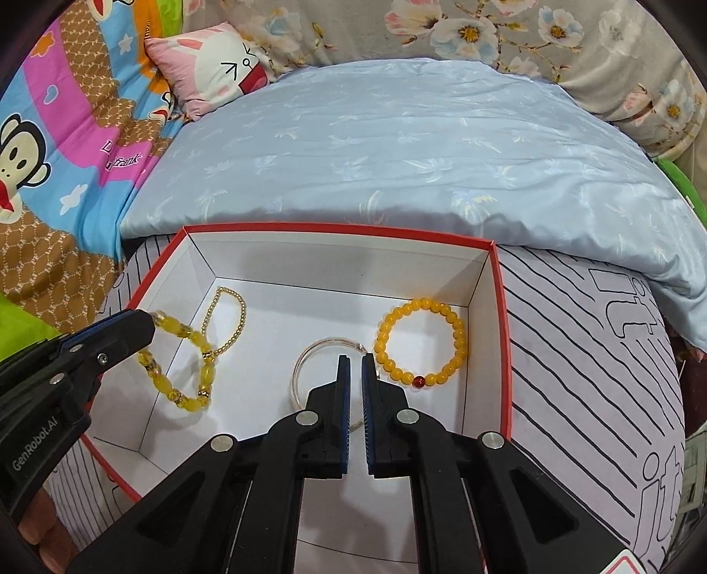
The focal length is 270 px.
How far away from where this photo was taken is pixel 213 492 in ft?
0.15

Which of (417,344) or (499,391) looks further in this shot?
(417,344)

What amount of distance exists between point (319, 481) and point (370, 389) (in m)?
0.08

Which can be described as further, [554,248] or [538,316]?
[554,248]

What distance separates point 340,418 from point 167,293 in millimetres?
178

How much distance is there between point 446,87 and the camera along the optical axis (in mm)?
475

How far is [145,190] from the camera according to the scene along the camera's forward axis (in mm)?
313

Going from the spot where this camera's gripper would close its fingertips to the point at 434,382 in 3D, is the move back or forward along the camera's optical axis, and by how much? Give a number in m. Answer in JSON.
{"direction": "forward", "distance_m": 0.027}

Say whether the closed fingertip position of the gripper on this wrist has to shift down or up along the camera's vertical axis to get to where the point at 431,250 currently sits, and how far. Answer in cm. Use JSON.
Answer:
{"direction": "up", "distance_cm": 6.4}

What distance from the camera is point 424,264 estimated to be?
0.544 ft

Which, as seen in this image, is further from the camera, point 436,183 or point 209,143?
point 209,143

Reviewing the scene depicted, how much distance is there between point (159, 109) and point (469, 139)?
26.75 inches

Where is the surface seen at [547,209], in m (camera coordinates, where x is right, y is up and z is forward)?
(0.179, 0.081, 0.200)

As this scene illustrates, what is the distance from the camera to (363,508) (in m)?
0.12

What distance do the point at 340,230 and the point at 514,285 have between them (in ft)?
0.47

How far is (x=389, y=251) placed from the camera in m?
0.17

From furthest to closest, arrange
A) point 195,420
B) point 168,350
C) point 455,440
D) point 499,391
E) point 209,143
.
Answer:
point 209,143
point 168,350
point 195,420
point 499,391
point 455,440

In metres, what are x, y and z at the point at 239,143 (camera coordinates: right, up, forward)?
(-0.174, 0.232, 0.340)

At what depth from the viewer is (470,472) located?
62 mm

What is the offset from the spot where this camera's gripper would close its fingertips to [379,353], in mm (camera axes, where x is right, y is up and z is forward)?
(15, 0, 42)

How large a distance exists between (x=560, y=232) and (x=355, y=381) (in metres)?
0.21

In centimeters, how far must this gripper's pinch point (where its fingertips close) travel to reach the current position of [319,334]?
6.7

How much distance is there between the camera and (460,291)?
0.18 m

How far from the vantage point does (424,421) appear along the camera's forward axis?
0.244 feet

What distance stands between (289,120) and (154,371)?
41.4 centimetres

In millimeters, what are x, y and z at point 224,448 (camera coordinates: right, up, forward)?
(-36, -42, 61)

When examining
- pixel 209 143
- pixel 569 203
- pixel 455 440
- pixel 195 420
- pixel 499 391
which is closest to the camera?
pixel 455 440
